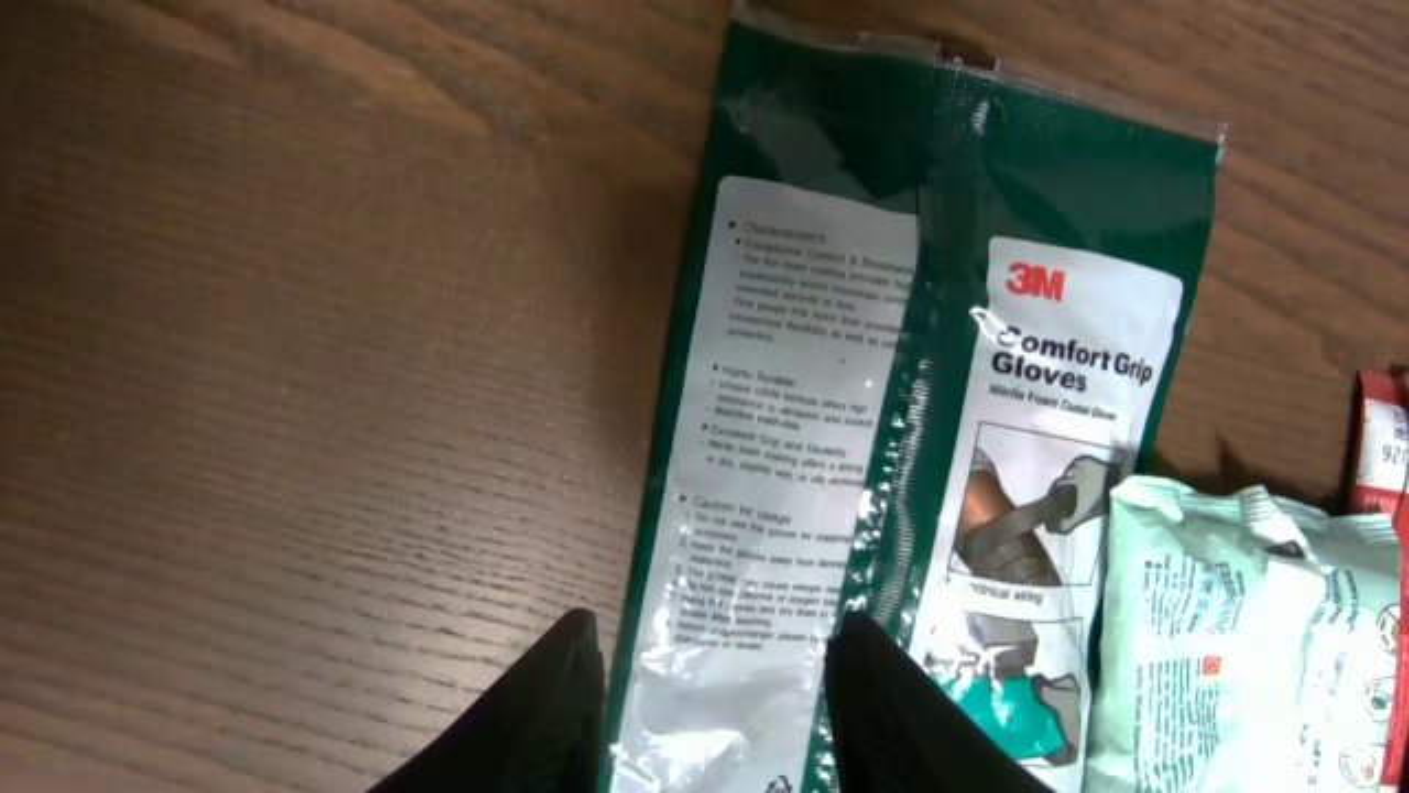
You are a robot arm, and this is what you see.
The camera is 18.8 centimeters above the work surface.
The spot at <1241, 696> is 2.2 centimeters above the work surface.
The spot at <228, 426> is 0.0 centimeters above the work surface.
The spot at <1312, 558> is 2.2 centimeters above the work surface.
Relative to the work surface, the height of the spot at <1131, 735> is 1.9 centimeters.
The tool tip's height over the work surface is 9.5 centimeters.
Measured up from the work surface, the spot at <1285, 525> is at 1.8 centimeters.
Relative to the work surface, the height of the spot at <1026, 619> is 1.6 centimeters.
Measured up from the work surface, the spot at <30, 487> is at 0.0 centimeters.
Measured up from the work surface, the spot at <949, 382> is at 1.6 centimeters.
